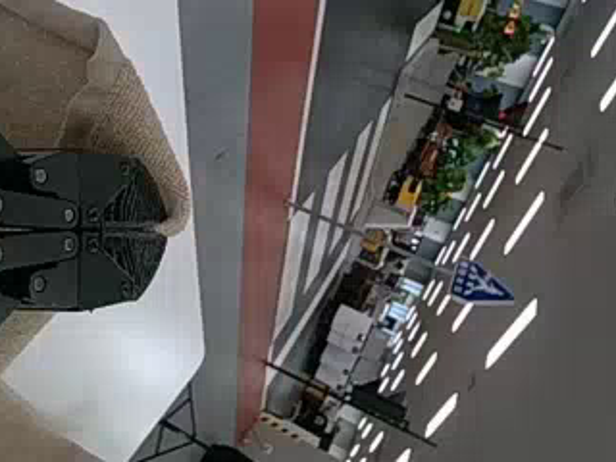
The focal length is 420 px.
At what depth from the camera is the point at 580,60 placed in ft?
25.47

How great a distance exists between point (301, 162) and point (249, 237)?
87.7 cm

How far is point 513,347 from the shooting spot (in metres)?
5.05

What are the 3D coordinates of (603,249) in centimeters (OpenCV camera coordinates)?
(271.5, 16.8, 380.7)

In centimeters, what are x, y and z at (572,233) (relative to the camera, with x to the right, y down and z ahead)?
(298.3, 3.2, 467.7)

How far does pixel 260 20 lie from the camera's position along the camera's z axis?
6.901 feet

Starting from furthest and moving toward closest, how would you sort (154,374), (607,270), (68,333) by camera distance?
1. (607,270)
2. (154,374)
3. (68,333)

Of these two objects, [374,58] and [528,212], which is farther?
[528,212]

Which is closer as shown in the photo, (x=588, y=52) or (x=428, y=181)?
(x=588, y=52)

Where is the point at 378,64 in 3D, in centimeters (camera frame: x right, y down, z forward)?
(82.2, -195.1, 486.1)

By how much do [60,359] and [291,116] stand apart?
8.970 feet

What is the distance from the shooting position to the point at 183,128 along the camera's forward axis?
53.0cm

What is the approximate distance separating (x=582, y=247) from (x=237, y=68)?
13.056 feet

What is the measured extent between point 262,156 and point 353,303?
7.30 metres

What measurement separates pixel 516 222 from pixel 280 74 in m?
6.06

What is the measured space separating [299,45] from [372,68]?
2.24 meters

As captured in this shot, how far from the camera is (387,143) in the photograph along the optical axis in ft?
25.14

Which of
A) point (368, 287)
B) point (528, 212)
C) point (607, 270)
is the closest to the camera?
point (607, 270)

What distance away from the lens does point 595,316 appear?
3469mm

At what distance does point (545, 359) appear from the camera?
4.08 meters

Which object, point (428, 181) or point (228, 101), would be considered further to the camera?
point (428, 181)

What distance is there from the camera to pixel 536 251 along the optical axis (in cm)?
565.4

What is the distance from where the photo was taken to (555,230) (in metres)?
5.28
